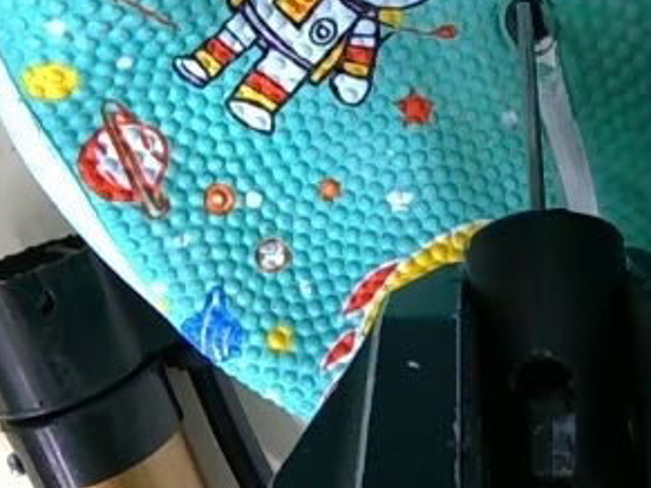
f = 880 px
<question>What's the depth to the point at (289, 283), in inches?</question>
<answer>4.9 in</answer>
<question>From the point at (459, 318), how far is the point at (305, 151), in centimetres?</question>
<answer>4.7 cm</answer>
